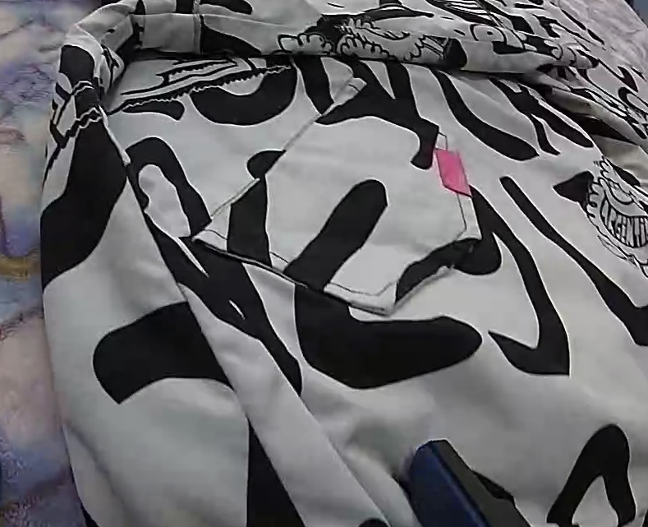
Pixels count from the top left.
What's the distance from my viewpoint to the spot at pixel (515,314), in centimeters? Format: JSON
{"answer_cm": 15.2}

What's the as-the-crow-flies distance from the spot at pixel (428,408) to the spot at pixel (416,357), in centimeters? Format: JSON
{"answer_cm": 1.3}

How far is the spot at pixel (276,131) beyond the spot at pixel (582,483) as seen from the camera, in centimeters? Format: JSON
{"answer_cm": 8.1}

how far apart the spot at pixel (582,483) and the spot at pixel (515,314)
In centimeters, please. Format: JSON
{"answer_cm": 5.6}

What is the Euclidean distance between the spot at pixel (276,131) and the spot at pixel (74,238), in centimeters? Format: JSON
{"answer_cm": 10.8}

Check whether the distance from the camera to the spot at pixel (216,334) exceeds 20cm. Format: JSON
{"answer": false}

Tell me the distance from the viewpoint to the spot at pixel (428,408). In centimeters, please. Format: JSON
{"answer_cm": 11.8}

